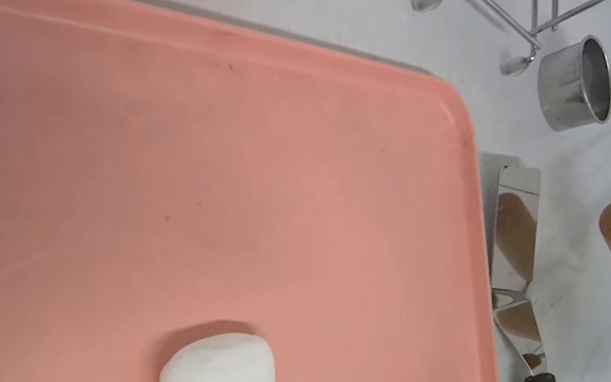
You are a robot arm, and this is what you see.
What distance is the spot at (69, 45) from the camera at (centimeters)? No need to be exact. The camera is 20 centimeters from the spot at (69, 45).
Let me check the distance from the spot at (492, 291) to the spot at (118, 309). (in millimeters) Close to 293 millimeters.
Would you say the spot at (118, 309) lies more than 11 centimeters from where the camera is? yes
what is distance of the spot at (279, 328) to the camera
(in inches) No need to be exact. Close to 10 inches.
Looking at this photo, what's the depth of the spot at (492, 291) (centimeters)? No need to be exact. It's roughly 39 centimeters from the lens.
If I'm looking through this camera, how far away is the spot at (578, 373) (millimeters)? Approximately 501 millimeters.
